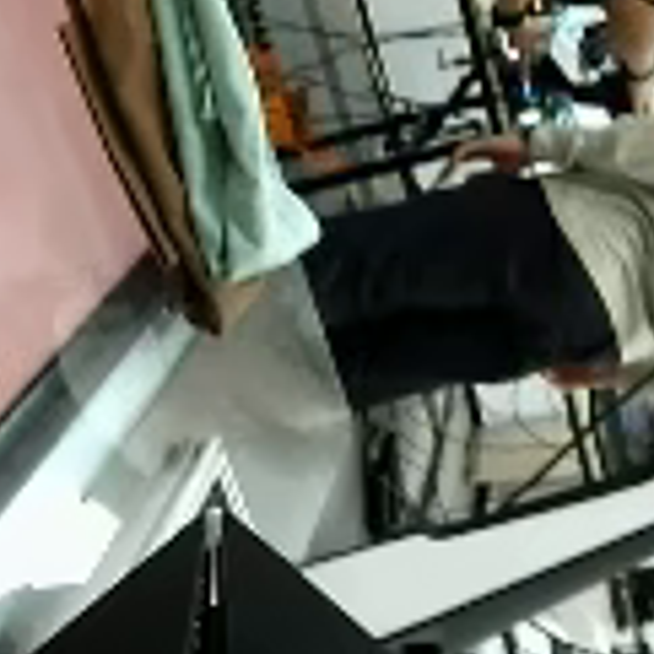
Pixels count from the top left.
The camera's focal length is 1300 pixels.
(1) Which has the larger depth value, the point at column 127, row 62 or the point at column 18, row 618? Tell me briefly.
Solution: That would be the point at column 127, row 62.
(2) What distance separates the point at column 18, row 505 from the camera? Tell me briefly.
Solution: It's 66.2 cm away.
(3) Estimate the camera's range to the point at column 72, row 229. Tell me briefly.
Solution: Depth: 77.7 cm.
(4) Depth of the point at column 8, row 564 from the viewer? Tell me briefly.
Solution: It's roughly 64.3 cm from the lens.
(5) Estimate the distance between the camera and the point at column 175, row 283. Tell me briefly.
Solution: Roughly 88.3 cm.
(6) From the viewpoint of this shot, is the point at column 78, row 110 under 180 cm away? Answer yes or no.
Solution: yes
